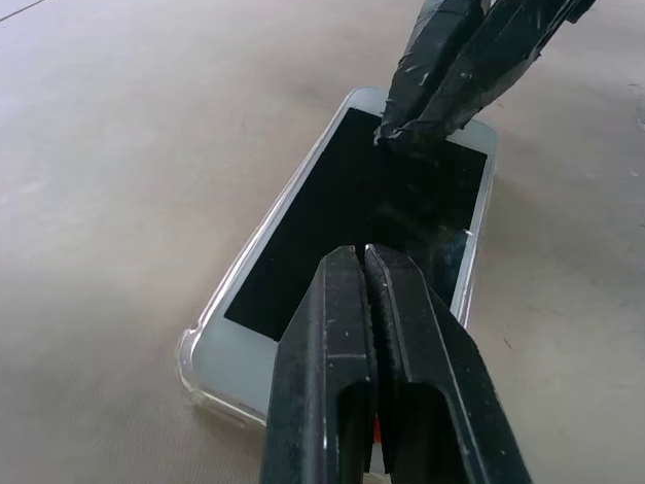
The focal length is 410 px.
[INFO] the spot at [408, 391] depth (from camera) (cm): 5.6
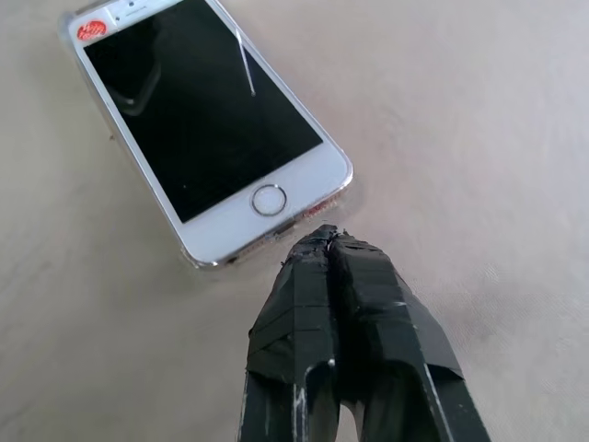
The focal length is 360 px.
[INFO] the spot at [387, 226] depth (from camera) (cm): 12.4
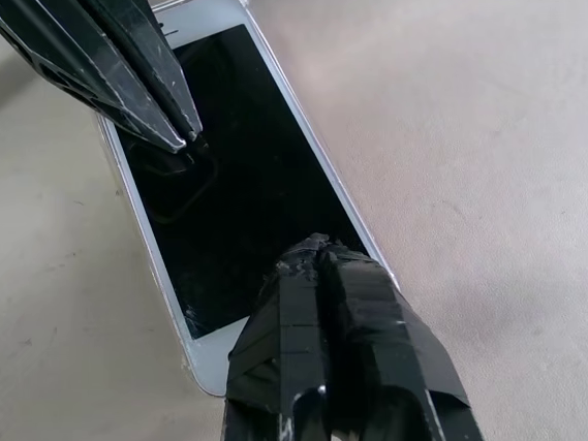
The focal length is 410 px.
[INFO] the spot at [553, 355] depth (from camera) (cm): 10.6
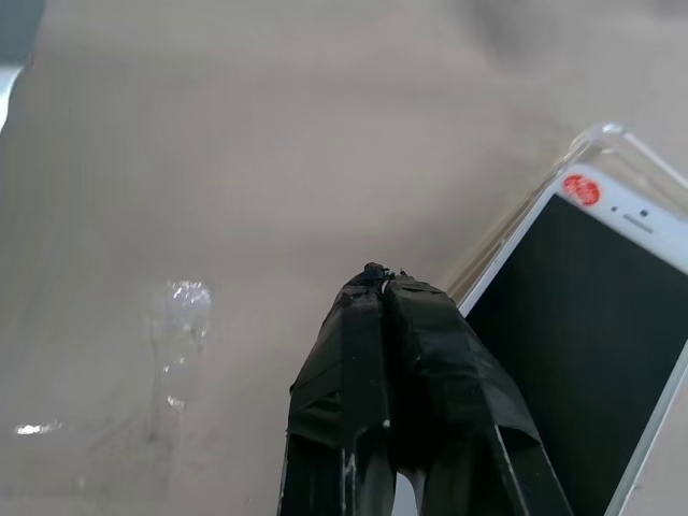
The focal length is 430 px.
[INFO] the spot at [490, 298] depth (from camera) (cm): 12.3
